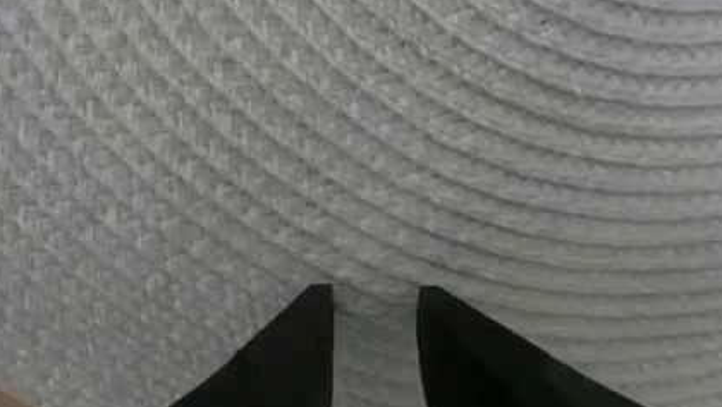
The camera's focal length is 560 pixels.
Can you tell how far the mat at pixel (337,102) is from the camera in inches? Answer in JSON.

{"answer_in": 3.9}

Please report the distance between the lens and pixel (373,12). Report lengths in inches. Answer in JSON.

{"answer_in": 3.8}

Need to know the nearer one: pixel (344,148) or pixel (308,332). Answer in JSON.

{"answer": "pixel (308,332)"}

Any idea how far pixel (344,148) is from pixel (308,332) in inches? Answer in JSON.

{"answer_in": 1.4}

